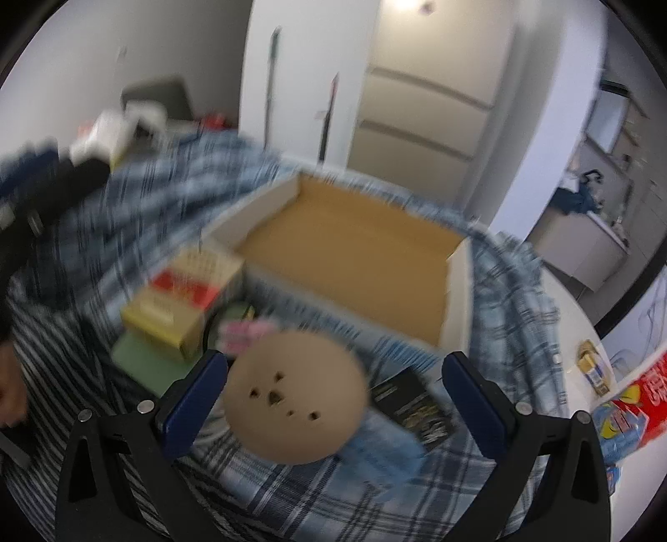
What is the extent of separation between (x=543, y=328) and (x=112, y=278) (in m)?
0.466

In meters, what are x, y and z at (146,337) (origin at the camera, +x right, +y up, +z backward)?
(-0.120, -0.038, -0.130)

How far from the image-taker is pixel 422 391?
166 millimetres

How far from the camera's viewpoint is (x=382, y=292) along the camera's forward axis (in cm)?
25.6

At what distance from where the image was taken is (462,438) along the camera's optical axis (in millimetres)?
159

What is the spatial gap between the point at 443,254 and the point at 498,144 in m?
1.395

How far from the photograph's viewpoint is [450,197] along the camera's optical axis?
102.8cm

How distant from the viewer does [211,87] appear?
2226mm

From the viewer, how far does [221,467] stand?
4.77 inches

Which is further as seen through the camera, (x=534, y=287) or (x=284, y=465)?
(x=534, y=287)

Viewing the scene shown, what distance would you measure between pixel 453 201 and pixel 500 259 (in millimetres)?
875

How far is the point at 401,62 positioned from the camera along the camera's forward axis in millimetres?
706

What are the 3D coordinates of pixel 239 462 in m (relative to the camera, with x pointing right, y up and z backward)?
(-0.061, -0.120, -0.128)

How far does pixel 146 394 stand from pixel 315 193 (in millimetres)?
305

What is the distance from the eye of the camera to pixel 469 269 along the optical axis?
0.798 feet

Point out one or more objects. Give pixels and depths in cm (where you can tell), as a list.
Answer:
- round tan plush (294, 394)
- open cardboard box (354, 262): 27.8 cm
- blue plaid cloth (291, 496): 11.8 cm
- black packet (417, 407): 15.6 cm
- light blue packet (384, 446): 13.0 cm

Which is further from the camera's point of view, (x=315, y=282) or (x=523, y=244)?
(x=523, y=244)

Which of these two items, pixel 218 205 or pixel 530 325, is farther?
pixel 218 205
